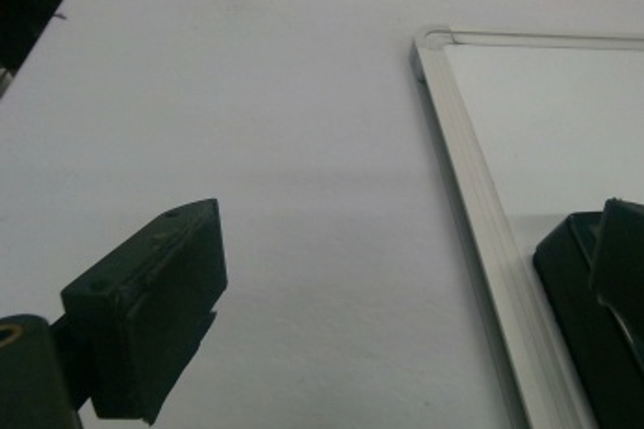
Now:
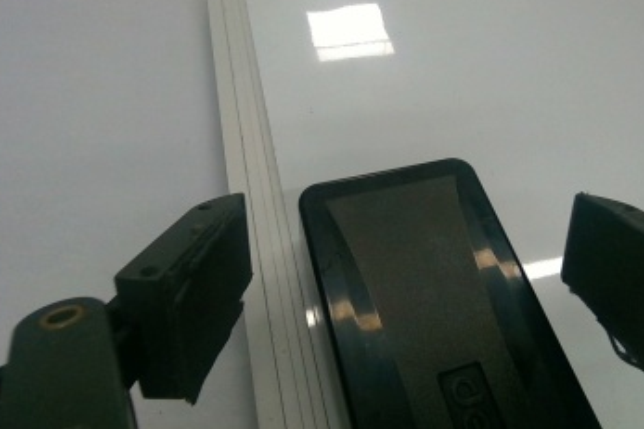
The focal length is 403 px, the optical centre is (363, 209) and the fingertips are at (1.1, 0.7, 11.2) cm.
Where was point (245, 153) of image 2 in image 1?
[474, 183]
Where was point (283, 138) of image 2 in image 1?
[499, 174]
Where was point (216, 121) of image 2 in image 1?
[434, 155]
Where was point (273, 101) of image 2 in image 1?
[485, 144]
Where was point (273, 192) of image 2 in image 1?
[500, 216]
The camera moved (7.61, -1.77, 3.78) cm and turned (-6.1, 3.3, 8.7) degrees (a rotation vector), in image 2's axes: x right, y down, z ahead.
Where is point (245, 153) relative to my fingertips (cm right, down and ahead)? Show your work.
Same point in image 1: (474, 183)
Lens distortion: small
Corrected for the turn = (474, 183) rotated by (6.1, -3.3, -8.7) degrees = (442, 125)
Parallax in x = 442 - 245 = 197 px
Pixels from centre = 442 - 363 = 79 px
Depth = (focal length * move right - pixels from centre * move ahead) / parallax = (403 * 7.61 - 79 * 3.78) / 197 = (3066.83 - 298.62) / 197 = 2768.21 / 197 = 14.1 cm
Right of the camera = (x - centre x) * depth / focal length = (245 - 363) * 14.1 / 403 = -4.1 cm
Down from the camera = (y - centre y) * depth / focal length = (153 - 209) * 14.1 / 403 = -2.0 cm
Offset = (right, down, depth) - fingertips = (-4.1, -2.0, 14.1) - (1.1, 0.7, 11.2) = (-5.2, -2.7, 2.9) cm
Would the fingertips close on that exact spot? no
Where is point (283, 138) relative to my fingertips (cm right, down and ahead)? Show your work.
Same point in image 1: (499, 174)
Lens distortion: small
Corrected for the turn = (499, 174) rotated by (6.1, -3.3, -8.7) degrees = (466, 113)
Parallax in x = 466 - 283 = 183 px
Pixels from centre = 466 - 363 = 103 px
Depth = (focal length * move right - pixels from centre * move ahead) / parallax = (403 * 7.61 - 103 * 3.78) / 183 = (3066.83 - 389.34) / 183 = 2677.49 / 183 = 14.6 cm
Right of the camera = (x - centre x) * depth / focal length = (283 - 363) * 14.6 / 403 = -2.9 cm
Down from the camera = (y - centre y) * depth / focal length = (138 - 209) * 14.6 / 403 = -2.6 cm
Offset = (right, down, depth) - fingertips = (-2.9, -2.6, 14.6) - (1.1, 0.7, 11.2) = (-4.0, -3.3, 3.4) cm
Would the fingertips close on that exact spot? no
